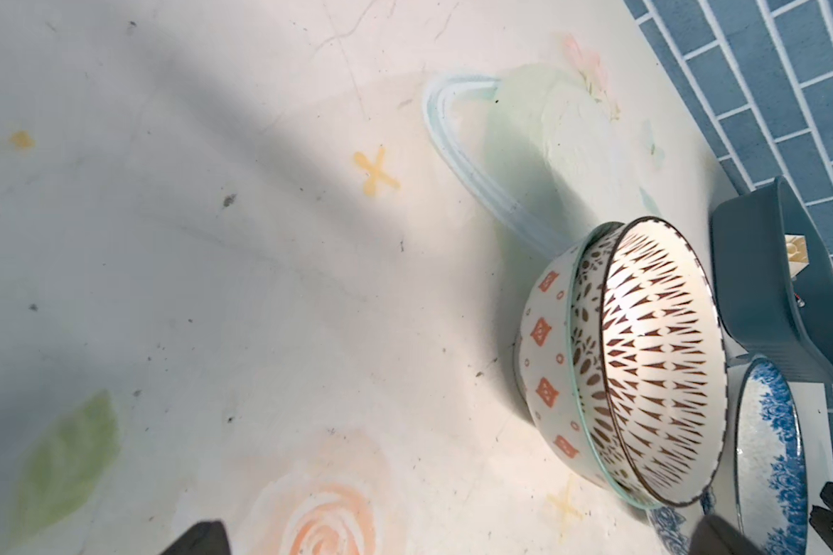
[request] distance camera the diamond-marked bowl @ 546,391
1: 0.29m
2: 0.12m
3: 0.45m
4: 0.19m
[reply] 4
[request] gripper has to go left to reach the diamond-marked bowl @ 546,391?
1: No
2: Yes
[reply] 1
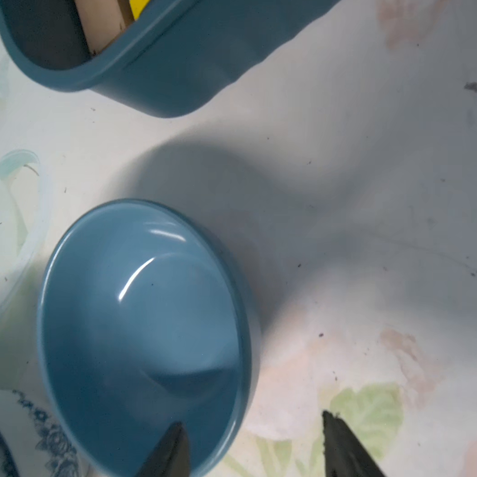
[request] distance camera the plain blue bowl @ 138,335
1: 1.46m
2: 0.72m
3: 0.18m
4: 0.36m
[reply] 3
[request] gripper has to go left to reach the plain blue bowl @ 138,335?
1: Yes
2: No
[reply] 1
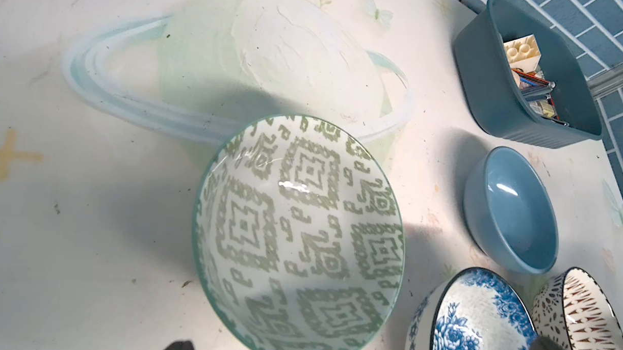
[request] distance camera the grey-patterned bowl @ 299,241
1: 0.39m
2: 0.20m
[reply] 2
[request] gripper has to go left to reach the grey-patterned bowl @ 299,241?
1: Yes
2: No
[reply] 1
